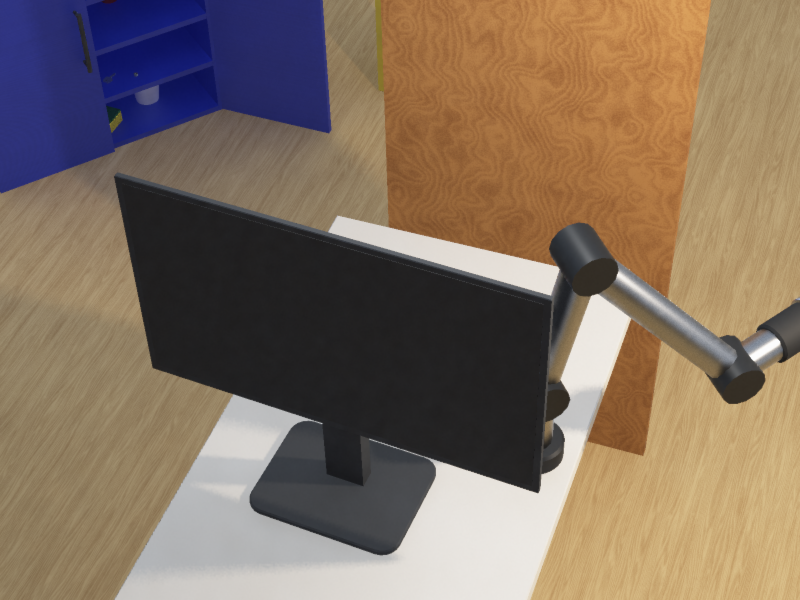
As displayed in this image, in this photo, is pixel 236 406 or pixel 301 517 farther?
pixel 236 406

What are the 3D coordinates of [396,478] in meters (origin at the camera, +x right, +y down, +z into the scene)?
(-0.005, 0.243, 2.088)

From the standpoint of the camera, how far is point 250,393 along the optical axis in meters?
2.02

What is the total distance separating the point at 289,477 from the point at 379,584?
0.688 feet

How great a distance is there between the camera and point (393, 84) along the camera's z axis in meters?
2.58

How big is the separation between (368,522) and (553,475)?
0.27 metres

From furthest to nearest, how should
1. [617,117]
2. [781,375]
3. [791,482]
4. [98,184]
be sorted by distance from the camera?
1. [98,184]
2. [781,375]
3. [791,482]
4. [617,117]

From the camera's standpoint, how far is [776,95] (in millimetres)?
3807

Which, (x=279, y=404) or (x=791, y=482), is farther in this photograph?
(x=791, y=482)

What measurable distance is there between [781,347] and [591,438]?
1.03 m

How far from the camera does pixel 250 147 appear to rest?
3.71 metres

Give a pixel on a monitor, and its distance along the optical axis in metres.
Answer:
(343, 357), 1.889 metres

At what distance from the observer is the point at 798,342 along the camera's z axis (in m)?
2.04

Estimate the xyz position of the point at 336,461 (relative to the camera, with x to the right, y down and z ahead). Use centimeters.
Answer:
(-8.6, 21.8, 206.6)

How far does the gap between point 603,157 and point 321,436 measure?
2.393ft

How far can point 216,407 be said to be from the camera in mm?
3126

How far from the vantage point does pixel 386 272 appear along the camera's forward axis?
68.92 inches

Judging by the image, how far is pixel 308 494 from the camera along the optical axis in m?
2.07
